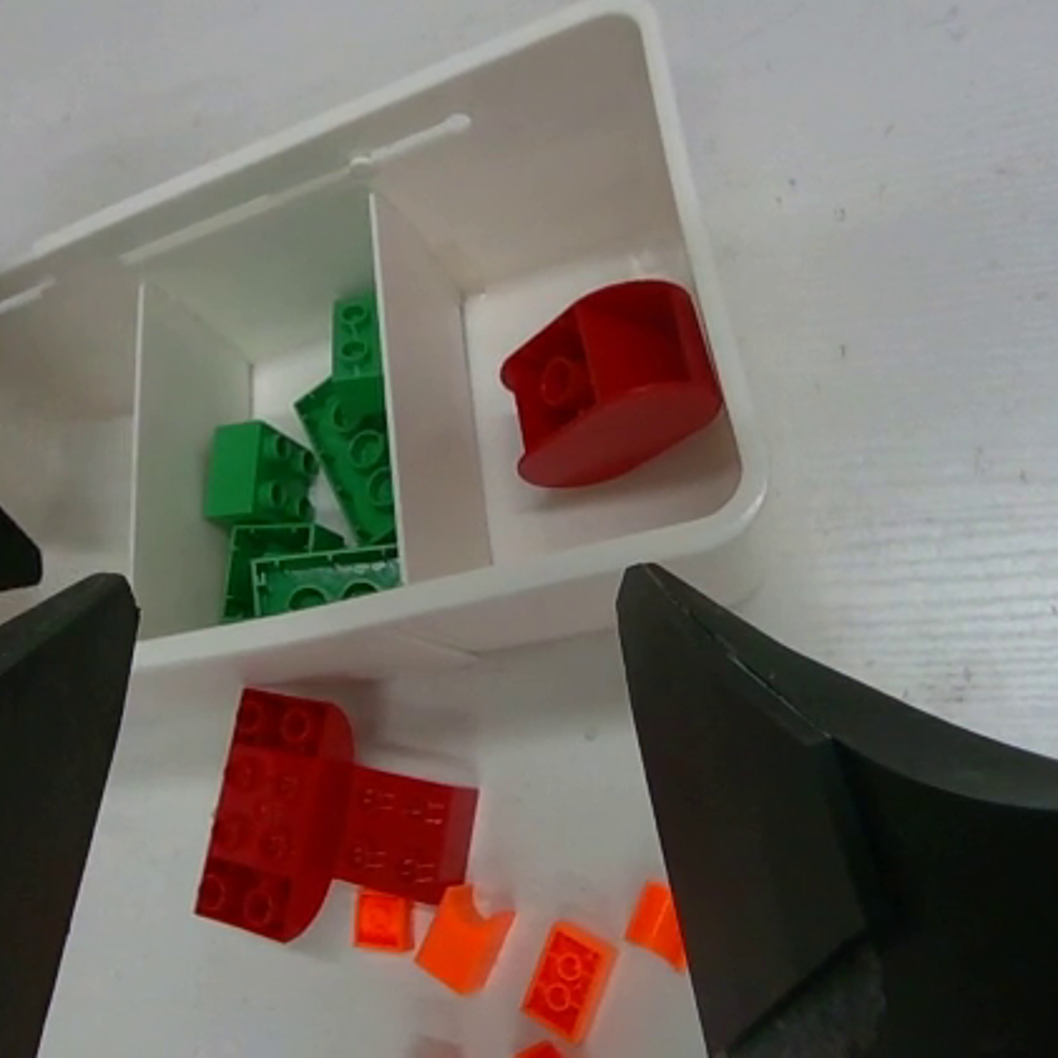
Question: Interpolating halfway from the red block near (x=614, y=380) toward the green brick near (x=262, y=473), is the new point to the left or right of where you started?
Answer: left

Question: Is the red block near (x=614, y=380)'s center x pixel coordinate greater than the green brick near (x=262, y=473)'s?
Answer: yes

